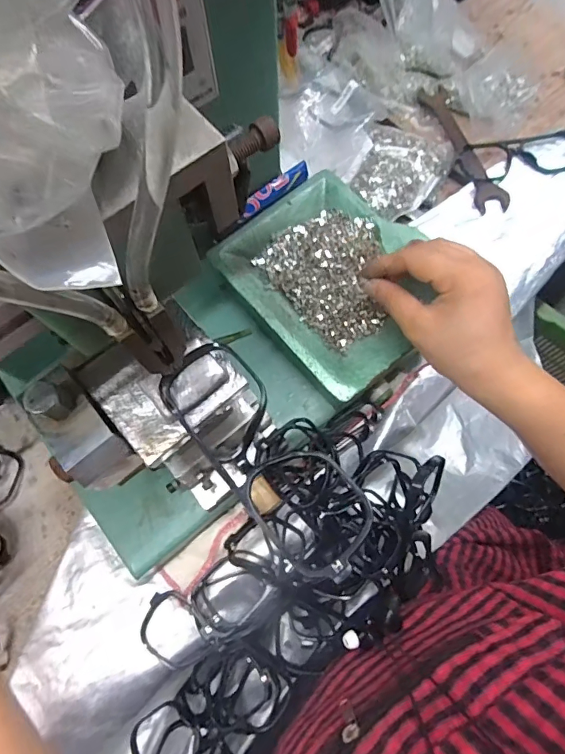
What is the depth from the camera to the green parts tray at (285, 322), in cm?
42.5
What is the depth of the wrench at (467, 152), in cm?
58.6
